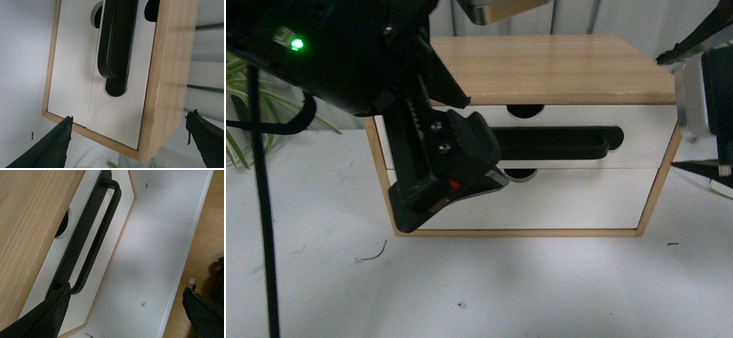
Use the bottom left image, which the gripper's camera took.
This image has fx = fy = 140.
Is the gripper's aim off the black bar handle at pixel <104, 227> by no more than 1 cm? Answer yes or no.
No.

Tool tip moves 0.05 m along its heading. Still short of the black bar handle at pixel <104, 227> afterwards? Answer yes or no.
Yes.

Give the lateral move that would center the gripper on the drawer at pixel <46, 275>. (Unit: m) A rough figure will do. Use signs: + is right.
-0.08

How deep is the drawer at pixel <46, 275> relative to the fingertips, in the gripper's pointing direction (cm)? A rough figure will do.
5

